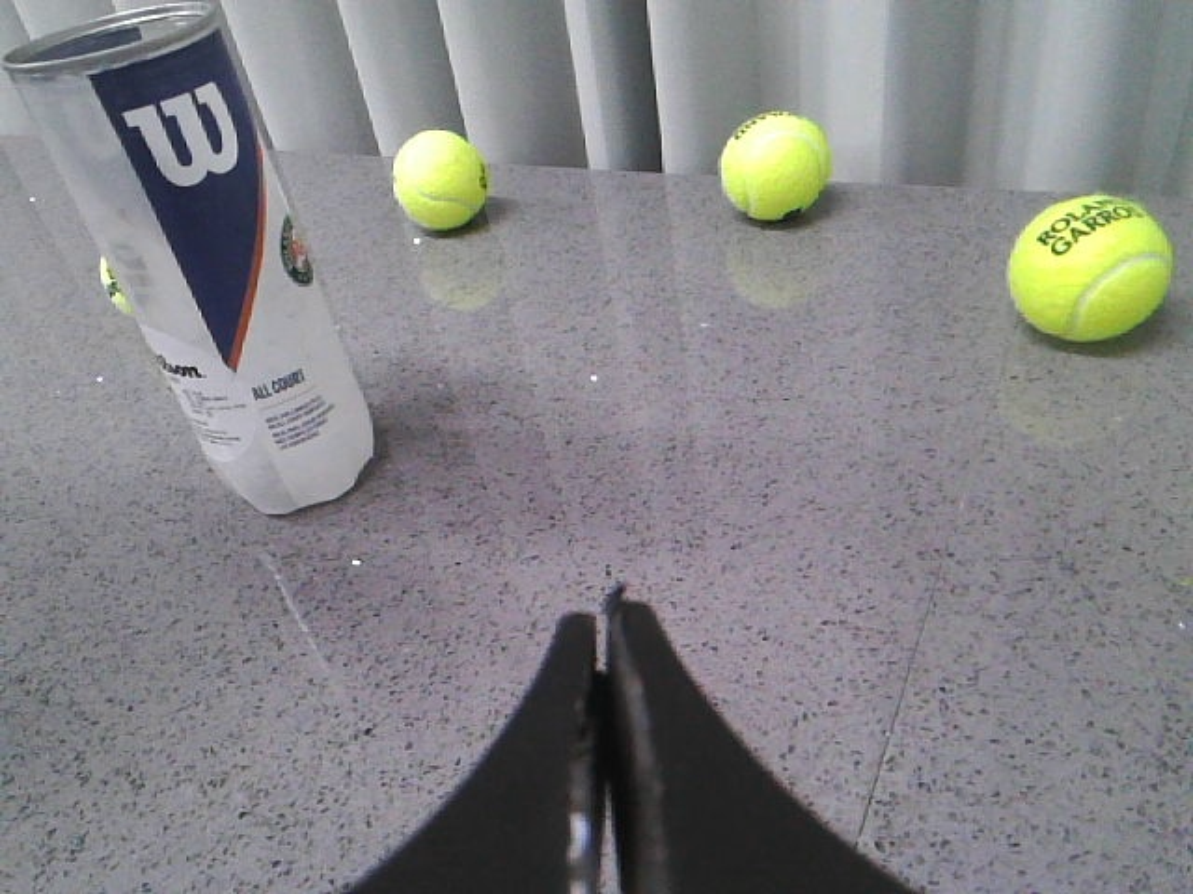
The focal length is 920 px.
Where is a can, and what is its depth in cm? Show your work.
Location: (215, 261)
Opposite edges: (126, 297), (293, 211)
Apparent span = sqrt((293 - 126)^2 + (297 - 211)^2) = 188 px
Physical span: about 7.1 cm
Depth = focal length * physical span / apparent span = 920 * 7.1 / 188 = 34.7 cm
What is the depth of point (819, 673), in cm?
32.0
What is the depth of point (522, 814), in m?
0.071
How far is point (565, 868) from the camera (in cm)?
6.3
